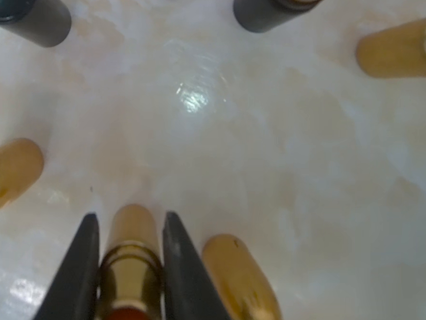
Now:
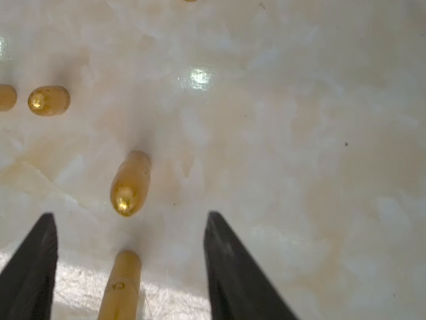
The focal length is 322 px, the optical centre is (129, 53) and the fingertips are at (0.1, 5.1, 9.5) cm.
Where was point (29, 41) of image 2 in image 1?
[189, 141]
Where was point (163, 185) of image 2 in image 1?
out of view
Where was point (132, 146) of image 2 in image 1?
out of view
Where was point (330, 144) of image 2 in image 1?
out of view
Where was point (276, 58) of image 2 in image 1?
out of view
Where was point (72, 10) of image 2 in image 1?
[272, 102]
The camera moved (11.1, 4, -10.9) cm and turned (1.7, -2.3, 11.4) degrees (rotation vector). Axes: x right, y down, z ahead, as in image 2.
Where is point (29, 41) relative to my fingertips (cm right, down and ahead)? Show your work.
Same point in image 1: (189, 141)
Lens distortion: small
With the camera's turn undone = (189, 141) rotated by (-1.7, 2.3, -11.4) degrees = (220, 137)
Disparity in x = 220 - 29 = 191 px
Pixels from centre = 220 - 129 = 91 px
Depth = (focal length · move right - pixels from centre · move ahead) / disparity = (322 · 11.1 - 91 · (-10.9)) / 191 = (3574.2 - (-991.9)) / 191 = 4566.1 / 191 = 23.9 cm
Right of the camera = (x - centre x) · depth / focal length = (29 - 129) · 23.9 / 322 = -7.4 cm
Down from the camera = (y - centre y) · depth / focal length = (41 - 53) · 23.9 / 322 = -0.9 cm
From the fingertips = (right, down, depth) - fingertips = (-7.4, -0.9, 23.9) - (0.1, 5.1, 9.5) = (-7.5, -6.0, 14.4) cm
Would closing now pinch that exact spot? no
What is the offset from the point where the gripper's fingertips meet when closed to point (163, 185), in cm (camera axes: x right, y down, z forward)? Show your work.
Same point in image 1: out of view, so can't triangulate
Estimated depth ≈ 21.7 cm
Right of the camera ≈ 2.3 cm
Down from the camera ≈ 8.3 cm
From the fingertips = (right, down, depth) - fingertips = (2.3, 8.3, 21.7) - (0.1, 5.1, 9.5) = (2.2, 3.2, 12.2) cm
Would closing now pinch that exact spot? no
